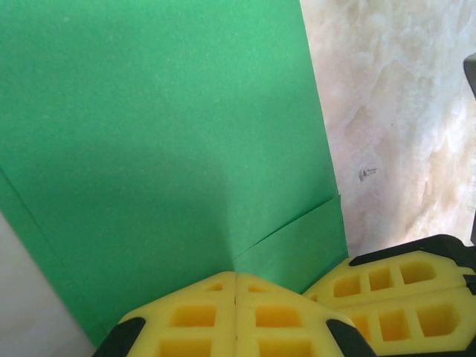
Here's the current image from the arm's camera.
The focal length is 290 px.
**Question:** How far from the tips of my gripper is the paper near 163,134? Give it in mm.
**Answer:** The separation between the fingertips and the paper near 163,134 measures 53 mm.

